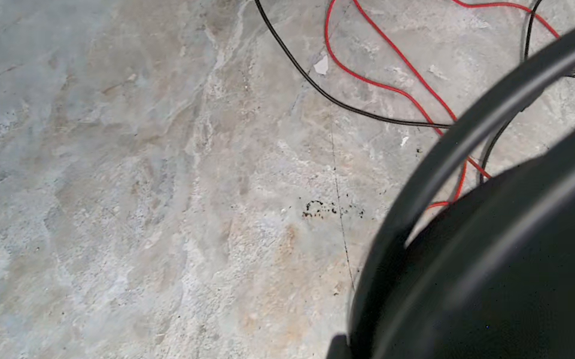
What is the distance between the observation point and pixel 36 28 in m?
0.453

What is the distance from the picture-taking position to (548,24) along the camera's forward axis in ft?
1.280

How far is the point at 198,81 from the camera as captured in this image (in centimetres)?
42.3

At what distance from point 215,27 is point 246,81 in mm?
69

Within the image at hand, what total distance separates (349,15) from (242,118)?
6.12 inches

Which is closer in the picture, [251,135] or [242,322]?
[242,322]

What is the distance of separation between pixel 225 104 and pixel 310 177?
11.1 centimetres

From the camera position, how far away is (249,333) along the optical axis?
37.6cm

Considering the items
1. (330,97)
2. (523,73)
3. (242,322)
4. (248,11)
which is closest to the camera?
(523,73)

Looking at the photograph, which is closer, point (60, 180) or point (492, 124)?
point (492, 124)

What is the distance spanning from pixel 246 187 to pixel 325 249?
0.303ft

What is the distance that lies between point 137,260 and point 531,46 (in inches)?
17.38

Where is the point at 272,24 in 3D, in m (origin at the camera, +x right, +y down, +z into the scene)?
(-0.015, -0.156, 0.426)

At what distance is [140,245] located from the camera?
1.314 feet

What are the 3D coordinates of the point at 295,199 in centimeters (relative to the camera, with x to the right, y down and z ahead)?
(1.0, 1.6, 39.1)

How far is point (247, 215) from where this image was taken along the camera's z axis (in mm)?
394

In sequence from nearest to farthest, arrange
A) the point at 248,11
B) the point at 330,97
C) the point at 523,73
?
the point at 523,73
the point at 330,97
the point at 248,11

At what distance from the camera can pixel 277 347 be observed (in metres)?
0.371

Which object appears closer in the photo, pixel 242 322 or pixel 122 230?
pixel 242 322

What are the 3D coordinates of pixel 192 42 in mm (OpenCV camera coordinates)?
(-96, -136, 432)

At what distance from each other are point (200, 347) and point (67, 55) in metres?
0.300

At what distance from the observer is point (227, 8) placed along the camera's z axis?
0.435 metres

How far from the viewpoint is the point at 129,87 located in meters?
0.430
